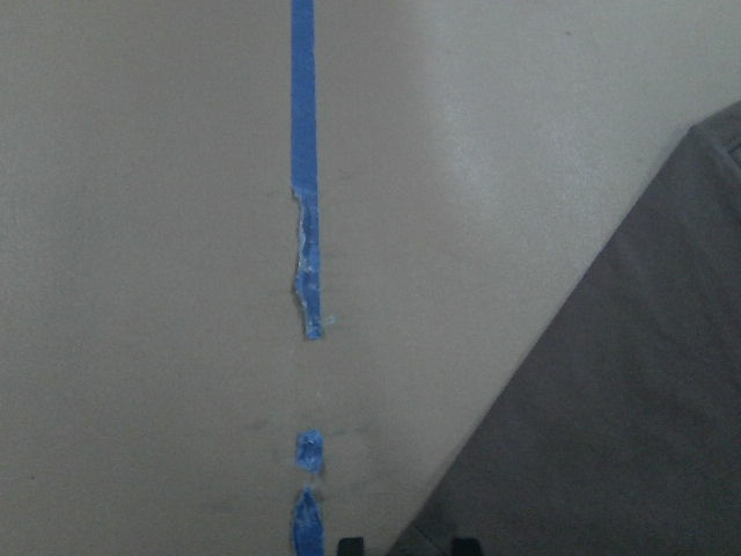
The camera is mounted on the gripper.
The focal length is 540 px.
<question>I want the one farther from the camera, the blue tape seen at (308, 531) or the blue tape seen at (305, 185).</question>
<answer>blue tape seen at (305, 185)</answer>
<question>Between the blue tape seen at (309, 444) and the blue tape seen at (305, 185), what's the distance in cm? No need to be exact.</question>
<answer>10</answer>
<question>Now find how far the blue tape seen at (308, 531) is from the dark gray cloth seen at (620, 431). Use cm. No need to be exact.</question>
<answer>10</answer>
